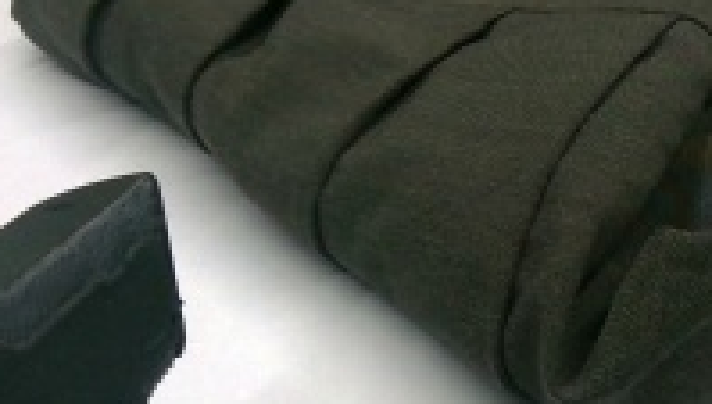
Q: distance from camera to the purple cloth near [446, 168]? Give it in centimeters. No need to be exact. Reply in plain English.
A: This photo doesn't show any purple cloth.
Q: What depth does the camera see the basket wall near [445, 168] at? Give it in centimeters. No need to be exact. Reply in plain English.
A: I can't spot any basket wall.
